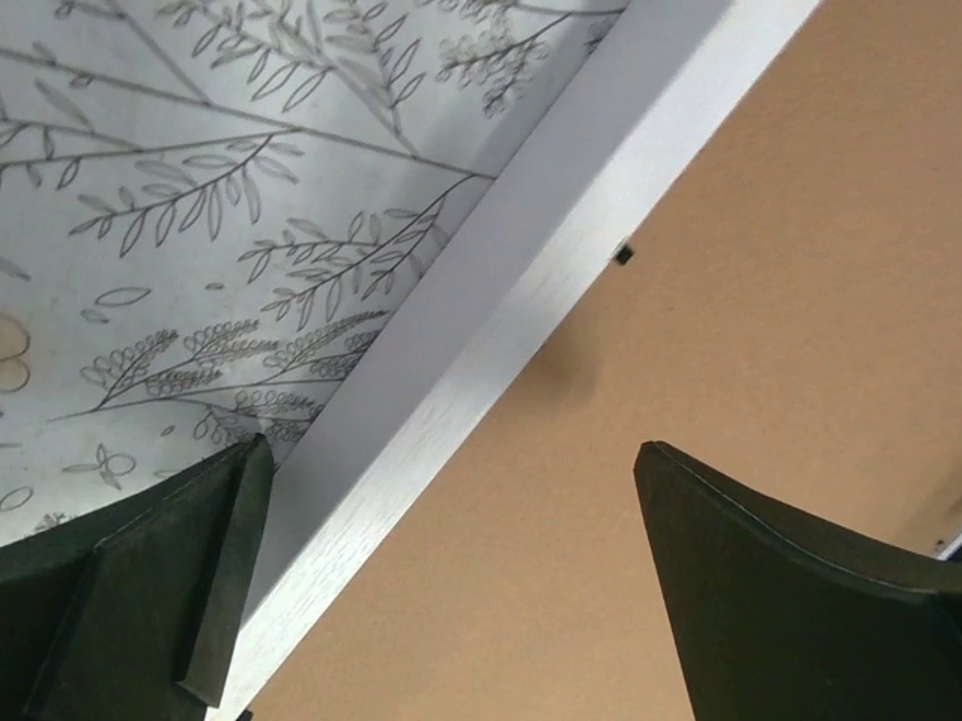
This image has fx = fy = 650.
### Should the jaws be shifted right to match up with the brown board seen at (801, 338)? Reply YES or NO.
YES

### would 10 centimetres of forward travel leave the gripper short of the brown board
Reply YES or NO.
NO

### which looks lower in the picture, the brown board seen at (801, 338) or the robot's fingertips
the robot's fingertips

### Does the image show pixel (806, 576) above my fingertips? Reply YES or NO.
NO

